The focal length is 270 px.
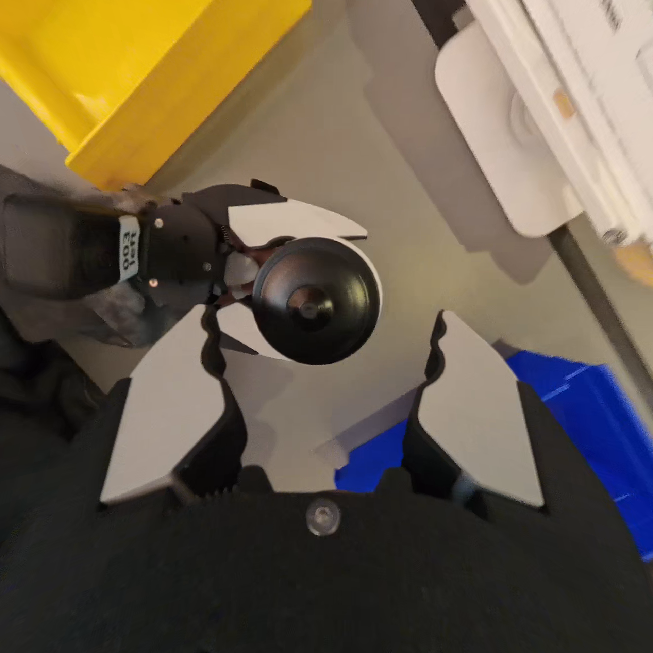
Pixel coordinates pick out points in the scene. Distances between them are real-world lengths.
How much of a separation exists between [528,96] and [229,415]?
0.843ft

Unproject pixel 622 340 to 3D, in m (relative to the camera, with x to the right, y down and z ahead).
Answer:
(0.360, 0.017, 0.333)

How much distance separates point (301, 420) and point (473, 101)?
1.384 ft

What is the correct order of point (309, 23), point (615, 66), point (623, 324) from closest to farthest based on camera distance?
point (615, 66) → point (309, 23) → point (623, 324)

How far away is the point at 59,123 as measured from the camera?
26.9cm

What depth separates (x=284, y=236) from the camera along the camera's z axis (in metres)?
0.181

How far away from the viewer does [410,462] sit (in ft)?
0.245

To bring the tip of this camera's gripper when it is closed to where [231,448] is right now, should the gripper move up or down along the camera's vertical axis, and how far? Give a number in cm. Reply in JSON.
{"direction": "down", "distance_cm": 4.2}

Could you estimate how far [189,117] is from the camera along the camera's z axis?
0.283 meters

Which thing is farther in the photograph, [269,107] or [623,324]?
[623,324]

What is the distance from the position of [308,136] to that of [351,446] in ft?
1.281

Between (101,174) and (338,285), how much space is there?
28.7 centimetres

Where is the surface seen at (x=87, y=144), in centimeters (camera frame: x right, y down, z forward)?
(-19.6, -15.0, 22.5)

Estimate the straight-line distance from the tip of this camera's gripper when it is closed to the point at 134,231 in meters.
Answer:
0.135

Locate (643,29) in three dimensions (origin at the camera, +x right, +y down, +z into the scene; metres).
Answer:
(0.168, -0.157, 0.145)

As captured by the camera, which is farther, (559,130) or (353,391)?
(353,391)

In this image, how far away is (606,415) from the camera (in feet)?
0.898

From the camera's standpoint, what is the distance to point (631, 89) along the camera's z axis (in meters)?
0.159

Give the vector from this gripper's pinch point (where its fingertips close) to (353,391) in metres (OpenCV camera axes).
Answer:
(0.037, 0.096, 0.221)

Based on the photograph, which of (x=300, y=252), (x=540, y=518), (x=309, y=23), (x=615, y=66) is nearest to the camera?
(x=540, y=518)

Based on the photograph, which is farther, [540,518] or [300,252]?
[300,252]

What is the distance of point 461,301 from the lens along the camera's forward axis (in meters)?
0.335

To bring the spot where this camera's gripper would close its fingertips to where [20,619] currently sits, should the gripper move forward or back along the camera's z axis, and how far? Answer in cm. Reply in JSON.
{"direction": "back", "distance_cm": 10.2}

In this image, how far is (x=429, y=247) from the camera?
0.324m

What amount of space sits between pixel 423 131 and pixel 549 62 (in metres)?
0.140

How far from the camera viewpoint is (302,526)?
0.048 metres

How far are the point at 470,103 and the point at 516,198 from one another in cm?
11.2
